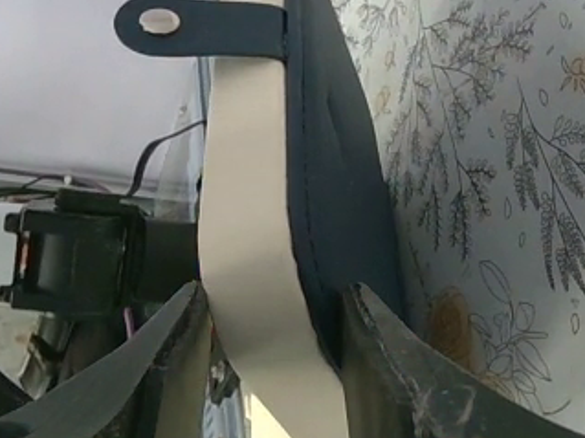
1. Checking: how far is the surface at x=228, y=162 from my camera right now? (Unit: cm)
Somewhere near 15.2cm.
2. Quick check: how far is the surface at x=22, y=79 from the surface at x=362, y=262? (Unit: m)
Just about 0.647m.
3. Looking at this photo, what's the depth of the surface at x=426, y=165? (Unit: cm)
I'd estimate 28.4cm.
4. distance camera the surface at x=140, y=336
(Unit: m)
The depth is 0.111m.
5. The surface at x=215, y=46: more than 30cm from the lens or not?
No
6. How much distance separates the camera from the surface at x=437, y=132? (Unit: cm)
Roughly 28.0cm from the viewpoint.
